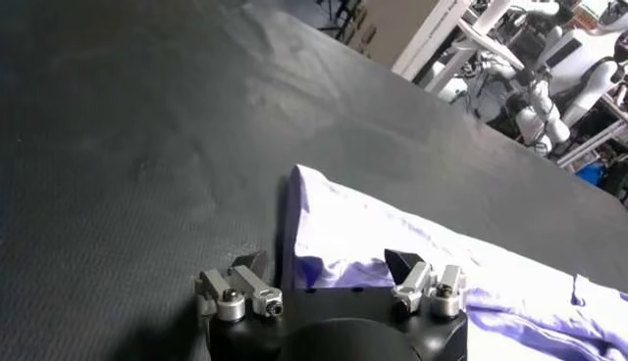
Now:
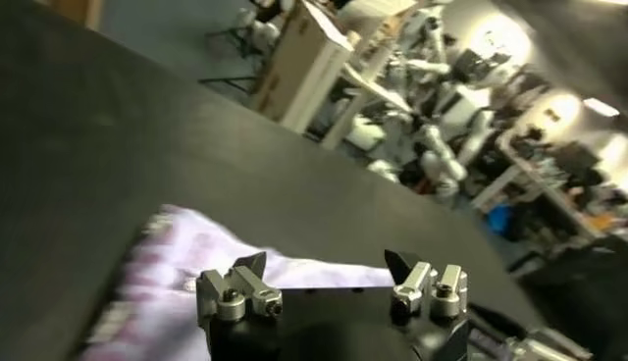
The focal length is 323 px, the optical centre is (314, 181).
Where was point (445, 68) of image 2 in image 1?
[557, 8]
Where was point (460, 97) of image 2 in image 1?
[579, 45]
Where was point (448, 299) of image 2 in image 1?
on the gripper
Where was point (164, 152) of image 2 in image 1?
[383, 139]
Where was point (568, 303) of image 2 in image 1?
out of view
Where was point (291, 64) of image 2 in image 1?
[393, 15]
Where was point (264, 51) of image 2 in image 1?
out of view
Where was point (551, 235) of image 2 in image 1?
out of view
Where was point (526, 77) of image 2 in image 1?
out of view
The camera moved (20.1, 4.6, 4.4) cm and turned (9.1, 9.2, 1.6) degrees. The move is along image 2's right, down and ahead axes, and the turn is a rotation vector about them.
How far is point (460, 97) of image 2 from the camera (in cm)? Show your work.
Same point in image 1: (579, 45)
Lens distortion: small
With the camera's turn undone = (579, 45) rotated by (-9.1, -9.2, -1.6) degrees = (489, 107)
Parallax in x = 489 - 460 = 29 px
Pixels from centre = 489 - 314 = 175 px
Depth = (focal length * move right - pixels from centre * move ahead) / parallax = (323 * 20.1 - 175 * 4.4) / 29 = (6492.3 - 770) / 29 = 5722.3 / 29 = 197.3 cm
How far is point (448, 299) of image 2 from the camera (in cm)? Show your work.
Same point in image 1: it moves with the camera, so can't triangulate
Estimated depth ≈ 16.1 cm
